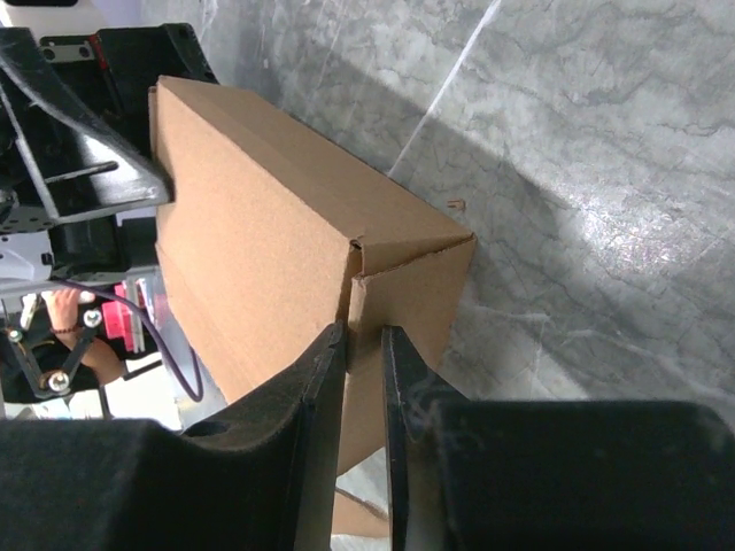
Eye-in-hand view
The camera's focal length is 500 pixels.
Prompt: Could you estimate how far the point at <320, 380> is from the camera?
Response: about 9.6 cm

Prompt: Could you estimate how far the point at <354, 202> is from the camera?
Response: about 16.5 cm

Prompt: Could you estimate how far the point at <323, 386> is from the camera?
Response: about 9.6 cm

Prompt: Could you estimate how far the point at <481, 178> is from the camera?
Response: about 15.9 cm

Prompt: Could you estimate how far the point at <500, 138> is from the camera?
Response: about 14.9 cm

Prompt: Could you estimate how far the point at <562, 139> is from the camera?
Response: about 13.0 cm

